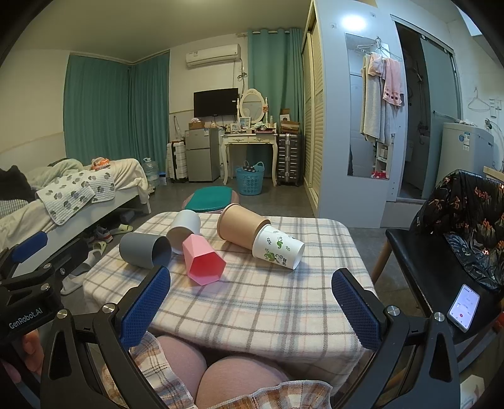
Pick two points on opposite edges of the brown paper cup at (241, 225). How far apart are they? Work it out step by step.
Actual size ≈ 7.7 cm
Edges: (233, 243), (249, 210)
Size in pixels = √((249 - 233)² + (243 - 210)²) = 37 px
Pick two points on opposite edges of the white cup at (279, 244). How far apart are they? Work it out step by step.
Actual size ≈ 5.9 cm
Edges: (271, 262), (285, 233)
Size in pixels = √((285 - 271)² + (262 - 233)²) = 32 px
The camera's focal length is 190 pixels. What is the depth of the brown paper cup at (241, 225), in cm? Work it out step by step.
Depth = focal length · actual size / size in pixels = 190 · 7.7 / 37 = 39.5 cm
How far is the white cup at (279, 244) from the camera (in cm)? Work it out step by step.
Depth = focal length · actual size / size in pixels = 190 · 5.9 / 32 = 35.0 cm
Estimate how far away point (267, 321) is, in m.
0.25
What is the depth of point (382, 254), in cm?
60.1
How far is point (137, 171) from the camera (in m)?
1.59
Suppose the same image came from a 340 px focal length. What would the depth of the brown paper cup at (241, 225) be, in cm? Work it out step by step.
Depth = focal length · actual size / size in pixels = 340 · 7.7 / 37 = 70.8 cm
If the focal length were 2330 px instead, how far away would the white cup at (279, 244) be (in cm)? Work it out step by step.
Depth = focal length · actual size / size in pixels = 2330 · 5.9 / 32 = 429.6 cm
